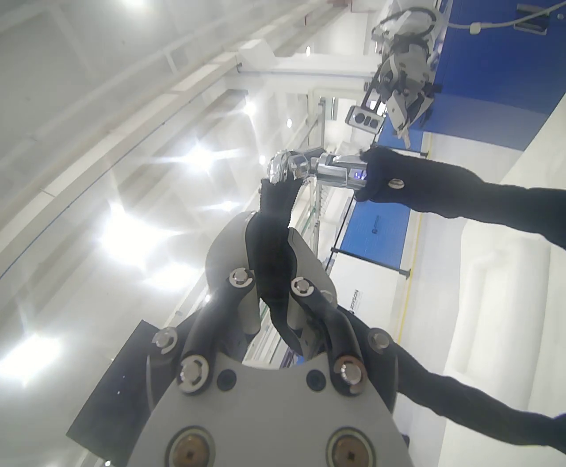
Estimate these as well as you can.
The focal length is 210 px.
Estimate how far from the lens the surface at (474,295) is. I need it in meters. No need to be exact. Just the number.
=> 0.4
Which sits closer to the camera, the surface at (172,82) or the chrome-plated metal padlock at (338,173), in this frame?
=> chrome-plated metal padlock at (338,173)
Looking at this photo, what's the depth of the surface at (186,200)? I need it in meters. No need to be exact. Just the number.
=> 4.2
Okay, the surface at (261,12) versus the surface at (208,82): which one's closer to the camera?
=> surface at (208,82)
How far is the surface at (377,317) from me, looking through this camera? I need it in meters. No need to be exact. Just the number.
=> 3.1
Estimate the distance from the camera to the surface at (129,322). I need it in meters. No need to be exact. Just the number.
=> 3.6
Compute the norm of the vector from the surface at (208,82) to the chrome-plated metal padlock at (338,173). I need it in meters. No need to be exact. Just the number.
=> 4.9
